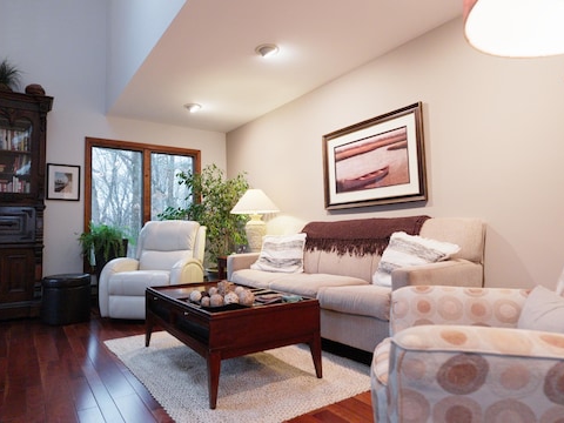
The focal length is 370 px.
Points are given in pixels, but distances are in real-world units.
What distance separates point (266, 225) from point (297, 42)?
2.14 metres

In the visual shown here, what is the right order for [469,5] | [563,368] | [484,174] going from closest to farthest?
[563,368] → [469,5] → [484,174]

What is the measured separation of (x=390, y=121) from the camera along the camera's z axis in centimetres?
311

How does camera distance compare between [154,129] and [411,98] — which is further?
[154,129]

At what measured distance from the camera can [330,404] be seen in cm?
175

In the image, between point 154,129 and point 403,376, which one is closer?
point 403,376

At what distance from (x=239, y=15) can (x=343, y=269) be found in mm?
2071

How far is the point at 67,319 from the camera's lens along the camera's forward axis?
322 cm

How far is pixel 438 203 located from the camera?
2830mm

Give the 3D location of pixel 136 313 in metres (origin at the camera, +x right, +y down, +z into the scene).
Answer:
(-1.31, 0.92, 3.22)

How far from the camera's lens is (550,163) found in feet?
7.43

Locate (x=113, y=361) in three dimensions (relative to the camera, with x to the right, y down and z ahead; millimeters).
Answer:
(-1096, 971, 2304)

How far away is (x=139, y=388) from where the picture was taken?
1903mm

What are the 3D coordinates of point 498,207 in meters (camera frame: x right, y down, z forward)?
(1.40, -0.03, 2.49)

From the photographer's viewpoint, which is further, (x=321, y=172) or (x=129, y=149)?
(x=129, y=149)

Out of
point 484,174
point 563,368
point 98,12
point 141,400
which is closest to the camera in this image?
point 563,368

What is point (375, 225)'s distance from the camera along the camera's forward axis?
9.82ft

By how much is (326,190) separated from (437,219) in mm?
1228

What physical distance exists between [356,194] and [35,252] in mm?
3172

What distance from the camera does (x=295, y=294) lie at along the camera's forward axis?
2535 mm

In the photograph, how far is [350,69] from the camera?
11.3 ft

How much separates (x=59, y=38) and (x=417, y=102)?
161 inches

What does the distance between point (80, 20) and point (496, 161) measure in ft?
15.5
